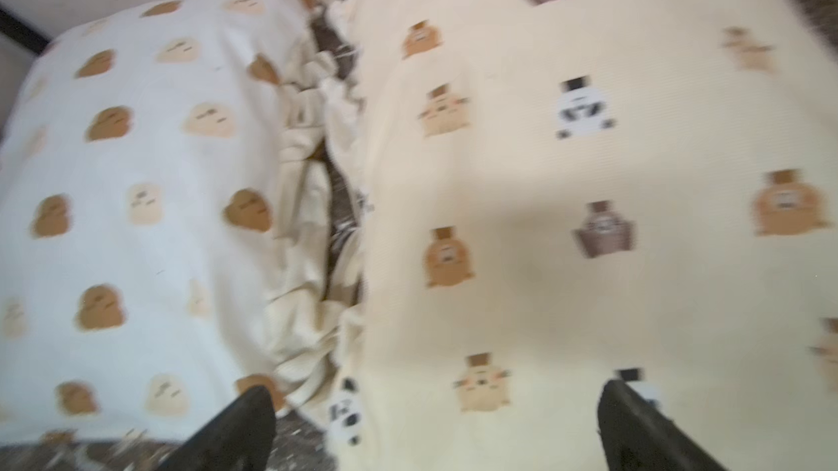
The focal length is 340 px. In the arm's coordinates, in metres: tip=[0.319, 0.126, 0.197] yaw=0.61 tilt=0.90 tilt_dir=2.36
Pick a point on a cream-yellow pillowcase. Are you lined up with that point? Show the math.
Cream-yellow pillowcase: pixel (605, 145)
Going straight down, the gripper lands at: (473, 386)
Gap right in the image ≈ 0.079 m
Gap up in the image ≈ 0.112 m
Image right, in the arm's axes = (cos(yaw), sin(yaw)) = (cos(0.61), sin(0.61)) = (0.820, 0.573)
Image up, in the arm's axes = (-sin(yaw), cos(yaw)) = (-0.573, 0.820)
Move = gap right · image right + gap up · image up = 0.079 · (0.820, 0.573) + 0.112 · (-0.573, 0.820) = (0.001, 0.137) m
Target = tip + move = (0.319, 0.126) + (0.001, 0.137) = (0.320, 0.263) m
Length of the move = √(0.001² + 0.137²) = 0.137 m
Lined up (within 0.02 m)? 0.137 ≥ 0.02, so no
